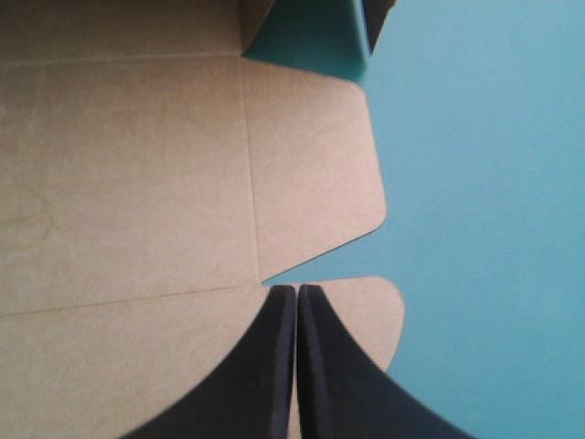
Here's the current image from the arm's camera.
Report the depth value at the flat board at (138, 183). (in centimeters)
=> Depth: 31 cm.
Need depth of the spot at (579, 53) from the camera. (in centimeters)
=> Roughly 37 cm.
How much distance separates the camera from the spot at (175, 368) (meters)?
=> I'd say 0.28 m.
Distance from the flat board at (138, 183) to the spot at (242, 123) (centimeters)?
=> About 8 cm apart.
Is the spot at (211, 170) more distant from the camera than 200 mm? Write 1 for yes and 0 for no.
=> 1
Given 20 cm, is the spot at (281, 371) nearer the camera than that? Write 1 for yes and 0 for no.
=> 1
